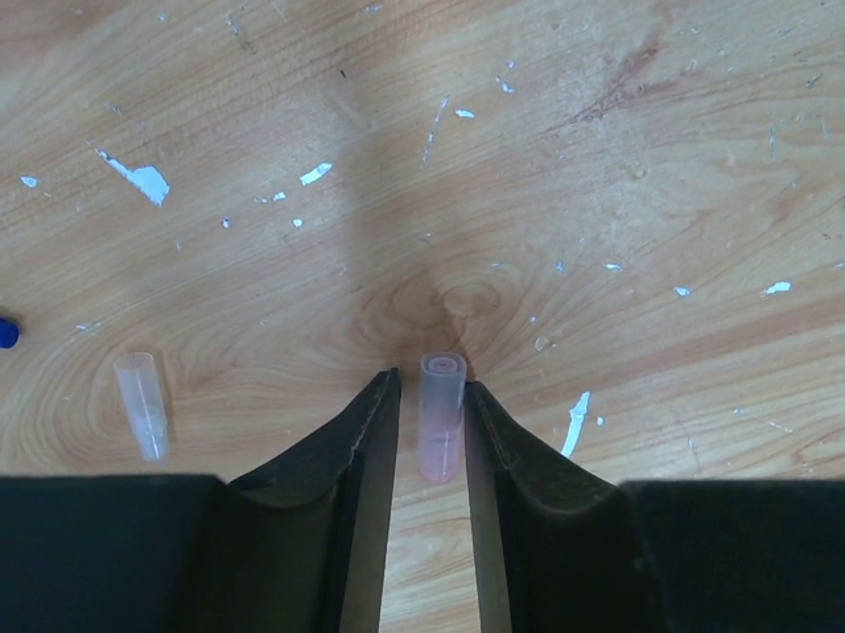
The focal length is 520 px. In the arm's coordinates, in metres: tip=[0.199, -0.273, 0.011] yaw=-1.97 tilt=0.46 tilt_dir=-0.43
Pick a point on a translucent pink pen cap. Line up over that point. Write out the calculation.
Translucent pink pen cap: pixel (444, 369)
Going straight down, the gripper lands at: (428, 385)
Offset right in the image: about 0.005 m
Offset up in the image: about 0.007 m
Image right, in the arm's axes = (cos(yaw), sin(yaw)) = (cos(-1.97), sin(-1.97)) = (-0.389, -0.921)
Image up, in the arm's axes = (-sin(yaw), cos(yaw)) = (0.921, -0.389)
Move = offset right * image right + offset up * image up = 0.005 * (-0.389, -0.921) + 0.007 * (0.921, -0.389) = (0.005, -0.007) m
Target = tip + move = (0.199, -0.273) + (0.005, -0.007) = (0.204, -0.280) m
Distance to move = sqrt(0.005^2 + (-0.007)^2) = 0.009 m
Lined up before moving (within 0.02 m)? 0.009 < 0.02, so yes
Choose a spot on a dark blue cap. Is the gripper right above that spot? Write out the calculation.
Dark blue cap: pixel (9, 332)
Going straight down, the gripper lands at: (428, 385)
Offset right in the image: about -0.114 m
Offset up in the image: about 0.017 m
Image right, in the arm's axes = (cos(yaw), sin(yaw)) = (cos(-1.97), sin(-1.97)) = (-0.389, -0.921)
Image up, in the arm's axes = (-sin(yaw), cos(yaw)) = (0.921, -0.389)
Move = offset right * image right + offset up * image up = -0.114 * (-0.389, -0.921) + 0.017 * (0.921, -0.389) = (0.060, 0.098) m
Target = tip + move = (0.199, -0.273) + (0.060, 0.098) = (0.259, -0.175) m
Distance to move = sqrt(0.060^2 + 0.098^2) = 0.115 m
Lined up (within 0.02 m)? 0.115 >= 0.02, so no
